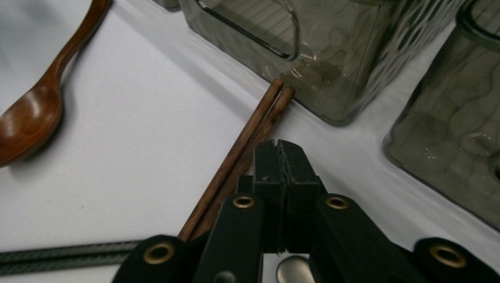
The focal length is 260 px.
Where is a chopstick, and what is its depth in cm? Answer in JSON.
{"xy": [276, 98], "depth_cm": 14.6}
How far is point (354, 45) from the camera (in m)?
0.098
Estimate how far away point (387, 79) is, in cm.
14.2
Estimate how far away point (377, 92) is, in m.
0.145
